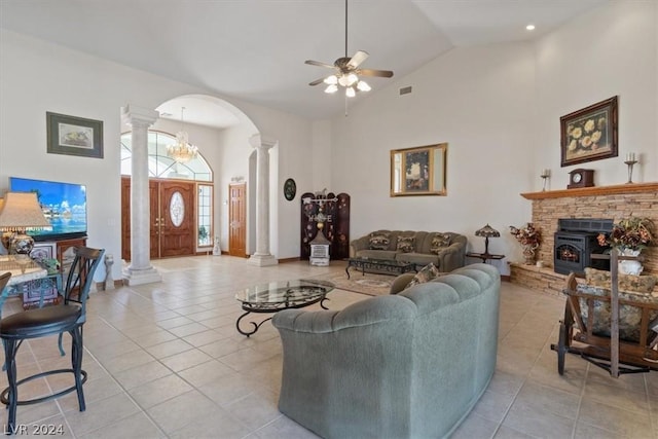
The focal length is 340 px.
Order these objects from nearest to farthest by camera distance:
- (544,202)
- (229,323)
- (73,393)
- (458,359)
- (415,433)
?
(415,433) < (458,359) < (73,393) < (229,323) < (544,202)

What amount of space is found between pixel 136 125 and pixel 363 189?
5.17m

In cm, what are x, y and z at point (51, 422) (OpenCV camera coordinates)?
(-172, 126, 209)

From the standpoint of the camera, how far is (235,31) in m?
5.42

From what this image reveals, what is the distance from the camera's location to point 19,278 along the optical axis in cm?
215

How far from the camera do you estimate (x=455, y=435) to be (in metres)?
1.99

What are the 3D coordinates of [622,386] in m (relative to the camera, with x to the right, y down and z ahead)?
(2.23, 1.27, 2.57)

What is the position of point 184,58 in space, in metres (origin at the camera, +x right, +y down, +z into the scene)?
(-2.51, -2.80, 5.86)

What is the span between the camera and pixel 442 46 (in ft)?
23.0

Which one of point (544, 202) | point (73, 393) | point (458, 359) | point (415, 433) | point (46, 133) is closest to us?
point (415, 433)

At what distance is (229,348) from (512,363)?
8.45ft

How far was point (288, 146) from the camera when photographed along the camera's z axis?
345 inches

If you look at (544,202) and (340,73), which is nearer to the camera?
(340,73)

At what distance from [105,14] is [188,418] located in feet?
17.5

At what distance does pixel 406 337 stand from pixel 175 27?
5.67 m

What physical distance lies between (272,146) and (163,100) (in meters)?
2.78

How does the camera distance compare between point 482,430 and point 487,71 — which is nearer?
point 482,430

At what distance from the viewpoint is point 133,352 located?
312cm

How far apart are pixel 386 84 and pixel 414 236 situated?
12.3 feet

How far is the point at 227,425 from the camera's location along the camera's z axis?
206 centimetres

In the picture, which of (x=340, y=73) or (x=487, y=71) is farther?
(x=487, y=71)

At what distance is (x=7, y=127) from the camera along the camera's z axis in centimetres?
471

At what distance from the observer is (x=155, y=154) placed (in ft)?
31.1
